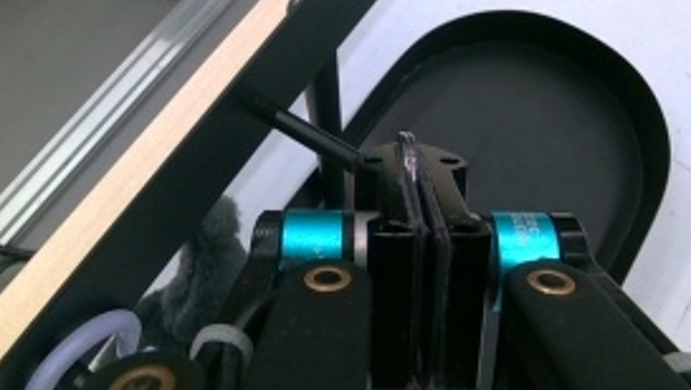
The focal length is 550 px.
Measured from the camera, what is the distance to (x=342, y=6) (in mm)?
133

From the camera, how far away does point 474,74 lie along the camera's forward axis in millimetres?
324

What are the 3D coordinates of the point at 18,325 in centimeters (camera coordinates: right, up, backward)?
(-18.7, -7.4, -31.9)

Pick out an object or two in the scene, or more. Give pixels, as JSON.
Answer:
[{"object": "pale ring", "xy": [74, 381]}]

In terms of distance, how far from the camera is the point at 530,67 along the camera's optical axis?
32.4 cm

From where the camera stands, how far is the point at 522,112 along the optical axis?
1.036 feet

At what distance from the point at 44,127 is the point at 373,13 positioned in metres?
0.97

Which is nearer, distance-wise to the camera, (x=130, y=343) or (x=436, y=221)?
(x=436, y=221)

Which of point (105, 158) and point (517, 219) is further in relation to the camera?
point (105, 158)

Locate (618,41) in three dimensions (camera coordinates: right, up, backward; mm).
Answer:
(167, 94, -327)

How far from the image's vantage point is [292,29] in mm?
120

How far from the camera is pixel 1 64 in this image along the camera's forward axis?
1144 millimetres

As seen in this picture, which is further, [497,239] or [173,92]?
[173,92]

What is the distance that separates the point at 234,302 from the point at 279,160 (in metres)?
0.24

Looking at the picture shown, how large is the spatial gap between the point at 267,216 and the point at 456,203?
32 millimetres

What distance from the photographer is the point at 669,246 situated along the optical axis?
28.8cm

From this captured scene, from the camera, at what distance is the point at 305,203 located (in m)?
0.28
